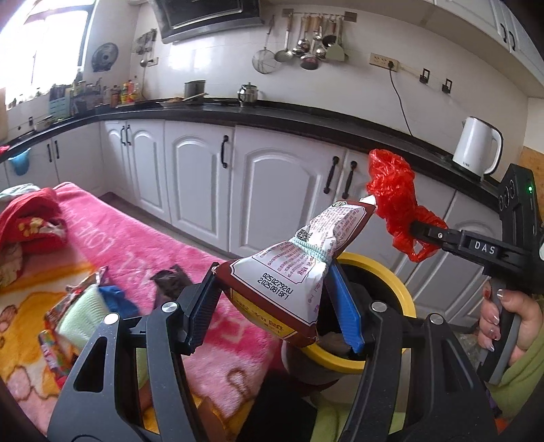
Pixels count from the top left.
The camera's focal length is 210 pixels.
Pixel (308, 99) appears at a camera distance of 1053 millimetres.
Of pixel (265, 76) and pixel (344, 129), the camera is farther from pixel (265, 76).
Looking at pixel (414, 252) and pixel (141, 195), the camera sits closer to pixel (414, 252).
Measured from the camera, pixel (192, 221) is 1029 millimetres away.
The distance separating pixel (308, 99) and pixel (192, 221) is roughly 927 millimetres.
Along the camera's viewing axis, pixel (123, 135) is 976 millimetres out.
